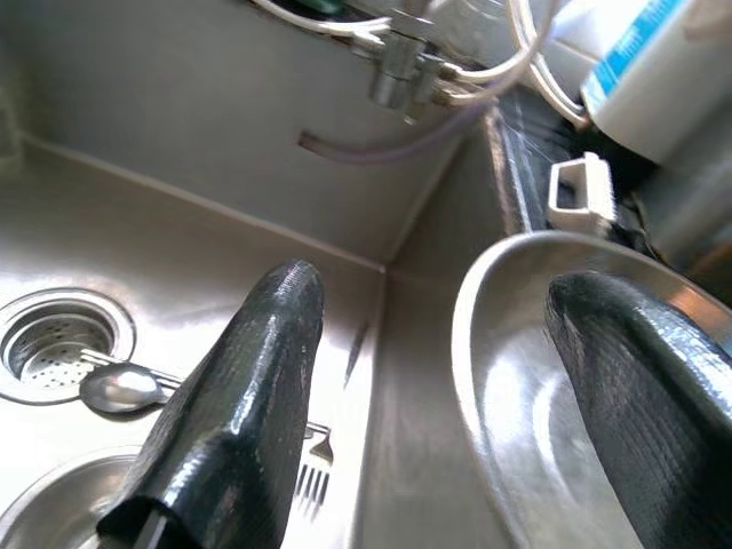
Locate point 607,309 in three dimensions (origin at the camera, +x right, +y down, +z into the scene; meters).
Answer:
(0.042, 0.007, 0.079)

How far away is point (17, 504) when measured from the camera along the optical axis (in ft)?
0.87

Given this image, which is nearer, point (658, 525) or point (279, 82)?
point (658, 525)

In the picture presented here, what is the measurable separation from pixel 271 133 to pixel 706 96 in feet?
1.14

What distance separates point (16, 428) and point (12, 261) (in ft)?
0.51

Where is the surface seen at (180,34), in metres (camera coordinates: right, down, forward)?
(-0.161, -0.201, 0.393)

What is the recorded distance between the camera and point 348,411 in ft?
1.34

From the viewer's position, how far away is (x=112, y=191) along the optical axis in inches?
18.92

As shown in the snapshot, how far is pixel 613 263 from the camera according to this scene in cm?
18.2

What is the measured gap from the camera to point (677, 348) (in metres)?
0.07

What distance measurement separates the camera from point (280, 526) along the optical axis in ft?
0.23

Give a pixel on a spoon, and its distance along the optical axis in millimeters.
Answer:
(120, 390), 360 millimeters

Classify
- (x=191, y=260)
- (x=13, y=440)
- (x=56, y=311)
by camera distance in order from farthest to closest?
(x=191, y=260) → (x=56, y=311) → (x=13, y=440)

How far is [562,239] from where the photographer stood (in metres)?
0.17

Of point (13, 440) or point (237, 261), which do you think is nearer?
point (13, 440)

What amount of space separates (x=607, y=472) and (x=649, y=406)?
0.062 feet

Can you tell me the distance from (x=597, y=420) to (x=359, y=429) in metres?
0.34

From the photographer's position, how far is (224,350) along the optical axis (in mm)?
66
